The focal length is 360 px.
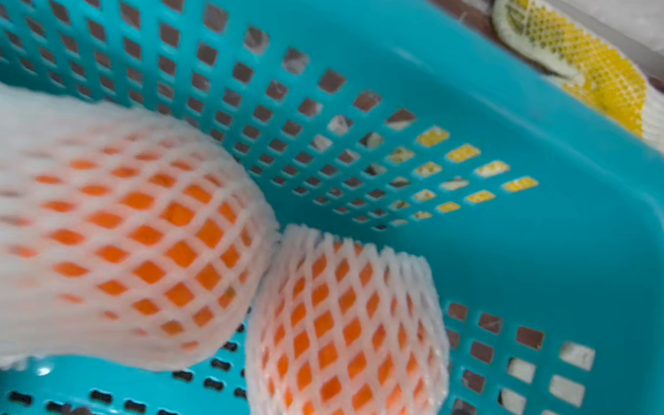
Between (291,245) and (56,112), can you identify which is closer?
(56,112)

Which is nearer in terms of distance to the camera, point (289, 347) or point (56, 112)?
point (56, 112)

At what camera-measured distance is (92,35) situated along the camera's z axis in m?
0.097

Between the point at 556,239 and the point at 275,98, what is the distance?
9.8cm

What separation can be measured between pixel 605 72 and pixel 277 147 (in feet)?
0.722

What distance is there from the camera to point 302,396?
0.111 metres

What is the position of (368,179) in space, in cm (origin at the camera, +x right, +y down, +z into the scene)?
(1.1, -0.9, 13.6)

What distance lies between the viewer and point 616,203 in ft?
0.360

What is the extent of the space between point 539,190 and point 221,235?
0.300ft

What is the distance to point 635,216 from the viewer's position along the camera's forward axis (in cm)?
11.1

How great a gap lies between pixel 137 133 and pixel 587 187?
0.395ft

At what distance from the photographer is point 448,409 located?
157 millimetres

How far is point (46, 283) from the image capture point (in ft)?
0.241

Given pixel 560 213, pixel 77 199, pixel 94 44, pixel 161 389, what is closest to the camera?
pixel 77 199

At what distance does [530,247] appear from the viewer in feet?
0.454

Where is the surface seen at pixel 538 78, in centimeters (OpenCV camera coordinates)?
(4.7, -2.8, 9.6)

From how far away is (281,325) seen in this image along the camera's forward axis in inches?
4.63

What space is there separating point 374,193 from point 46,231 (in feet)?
0.366

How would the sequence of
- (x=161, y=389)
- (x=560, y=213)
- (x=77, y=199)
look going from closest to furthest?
1. (x=77, y=199)
2. (x=560, y=213)
3. (x=161, y=389)

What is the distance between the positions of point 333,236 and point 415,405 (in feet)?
0.179

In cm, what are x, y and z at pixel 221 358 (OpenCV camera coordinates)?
(-5.1, 6.5, 16.0)

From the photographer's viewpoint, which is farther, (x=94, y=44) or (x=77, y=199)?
(x=94, y=44)

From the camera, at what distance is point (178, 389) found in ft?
0.501
